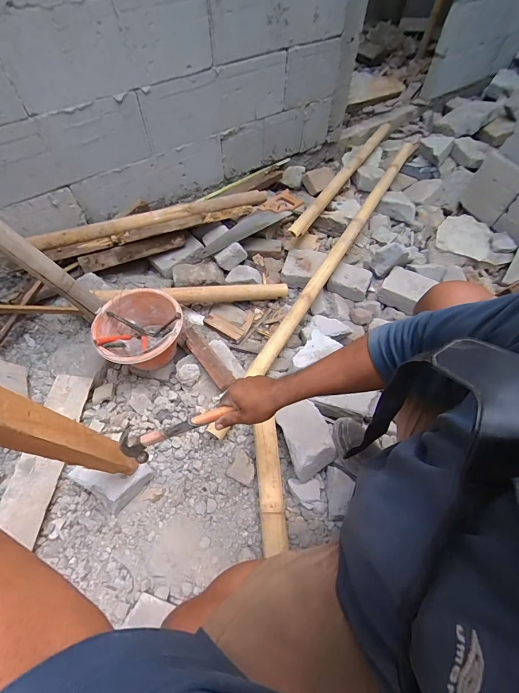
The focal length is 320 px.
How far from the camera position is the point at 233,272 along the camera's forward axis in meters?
1.23

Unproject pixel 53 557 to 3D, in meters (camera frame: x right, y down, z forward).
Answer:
(-0.463, 0.473, 0.719)

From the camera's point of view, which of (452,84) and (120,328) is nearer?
(120,328)

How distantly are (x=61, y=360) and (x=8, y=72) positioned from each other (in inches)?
30.75

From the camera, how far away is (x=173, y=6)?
924 mm

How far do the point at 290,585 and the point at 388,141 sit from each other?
6.683ft

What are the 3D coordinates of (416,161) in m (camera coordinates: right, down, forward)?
(0.815, -0.961, 1.660)

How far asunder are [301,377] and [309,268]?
0.77m

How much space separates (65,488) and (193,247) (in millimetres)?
905

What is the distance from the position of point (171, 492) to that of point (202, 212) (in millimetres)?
986

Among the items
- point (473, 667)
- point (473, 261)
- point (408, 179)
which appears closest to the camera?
point (473, 667)

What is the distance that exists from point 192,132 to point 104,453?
1160mm

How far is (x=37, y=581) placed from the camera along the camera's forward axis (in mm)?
184

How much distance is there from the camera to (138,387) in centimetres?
101.4

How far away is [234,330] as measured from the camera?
3.648 ft

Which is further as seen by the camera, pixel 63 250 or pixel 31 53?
pixel 63 250

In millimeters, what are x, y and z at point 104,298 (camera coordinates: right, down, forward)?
(-506, -156, 1043)

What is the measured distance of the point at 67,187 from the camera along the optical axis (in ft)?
3.52

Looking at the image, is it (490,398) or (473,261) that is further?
(473,261)

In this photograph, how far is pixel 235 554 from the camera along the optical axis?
0.73m

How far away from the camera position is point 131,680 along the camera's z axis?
15.5cm

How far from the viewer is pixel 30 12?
2.547 feet

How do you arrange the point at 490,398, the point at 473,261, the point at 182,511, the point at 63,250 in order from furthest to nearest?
1. the point at 473,261
2. the point at 63,250
3. the point at 182,511
4. the point at 490,398
